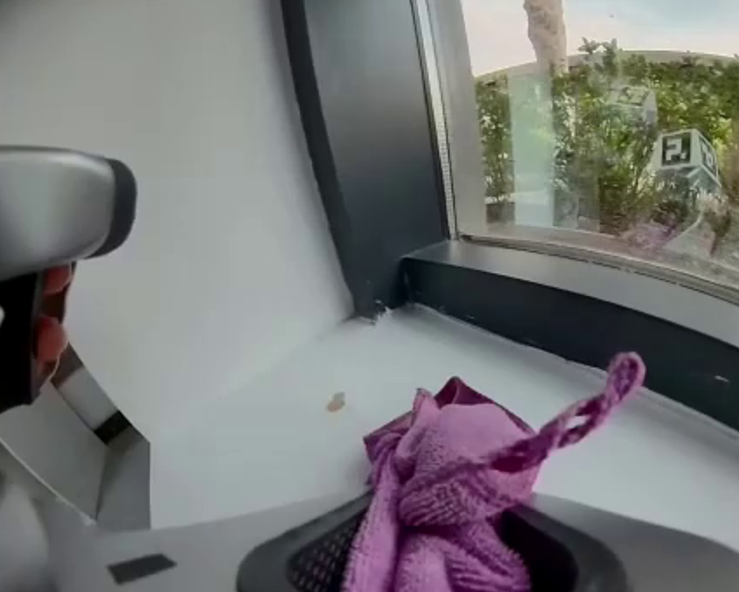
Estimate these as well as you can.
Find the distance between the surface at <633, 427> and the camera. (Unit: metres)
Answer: Depth: 0.083 m.
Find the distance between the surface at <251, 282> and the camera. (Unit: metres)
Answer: Depth: 0.239 m.
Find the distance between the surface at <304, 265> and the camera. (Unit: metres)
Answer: Depth: 0.261 m.
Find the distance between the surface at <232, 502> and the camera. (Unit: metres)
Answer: Depth: 0.130 m.
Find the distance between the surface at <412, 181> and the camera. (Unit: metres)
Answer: Depth: 0.251 m.
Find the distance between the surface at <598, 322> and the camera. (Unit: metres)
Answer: Depth: 0.117 m.
